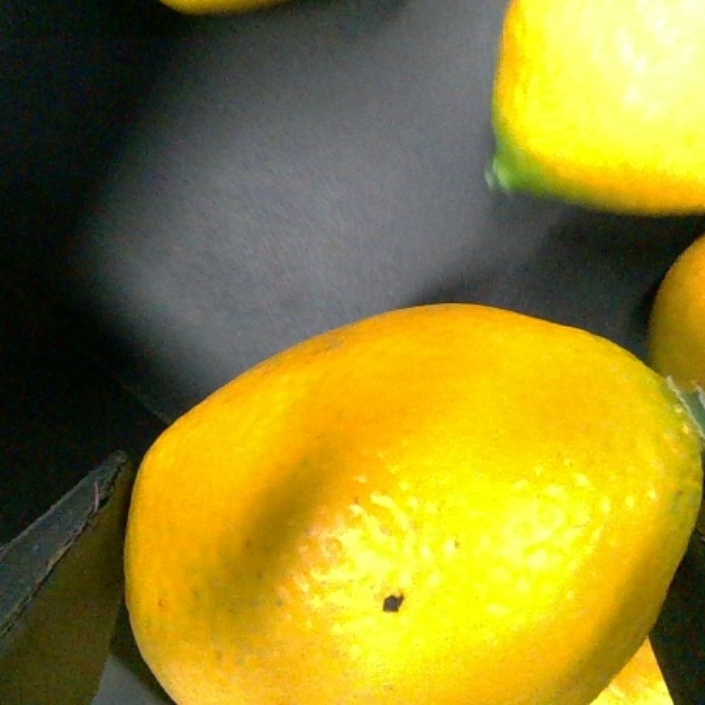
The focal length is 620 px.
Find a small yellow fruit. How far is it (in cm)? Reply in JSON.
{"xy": [436, 505], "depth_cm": 6.7}
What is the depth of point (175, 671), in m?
0.076
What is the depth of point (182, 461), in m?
0.082
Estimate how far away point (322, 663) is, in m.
0.067
